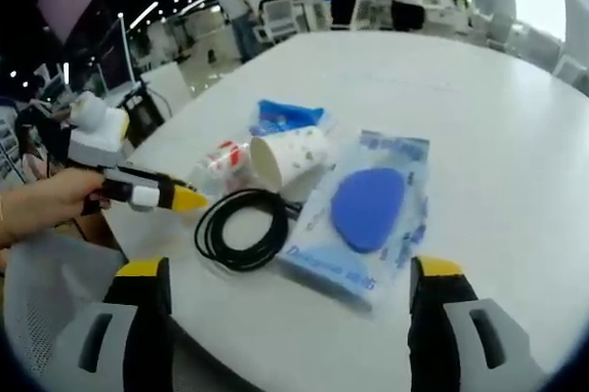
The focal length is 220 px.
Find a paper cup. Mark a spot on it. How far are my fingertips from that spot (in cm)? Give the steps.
Where the fingertips would meet: pixel (306, 254), depth ≈ 12.8 cm
Paper cup: pixel (282, 155), depth ≈ 23.2 cm
Forward = object depth − fingertip depth = 23.2 − 12.8 = 10.4 cm
Right of the fingertips ≈ -1.8 cm
Down from the fingertips ≈ -6.7 cm
Total distance = √(forward² + right² + down²) = √(10.4² + (-1.8)² + (-6.7)²) = 12.5 cm
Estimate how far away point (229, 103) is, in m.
0.52
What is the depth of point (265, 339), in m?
0.15
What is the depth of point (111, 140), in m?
0.17
